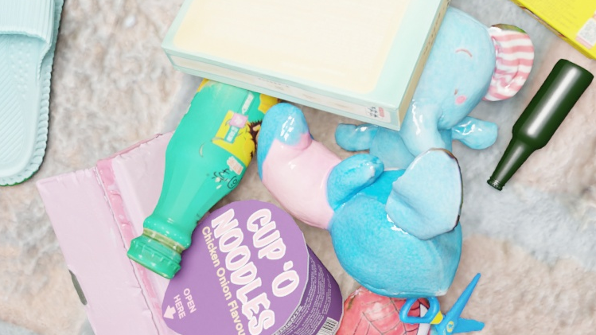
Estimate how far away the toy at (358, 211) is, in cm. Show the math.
Opposite edges: (258, 172), (461, 236)
Real span ≈ 16.6 cm
Span in the image = √((461 − 258)² + (236 − 172)²) = 213 px
Focal length ≈ 730 px
Distance from the camera = focal length × real span ÷ span in the image = 730 × 16.6 ÷ 213 = 56.9 cm
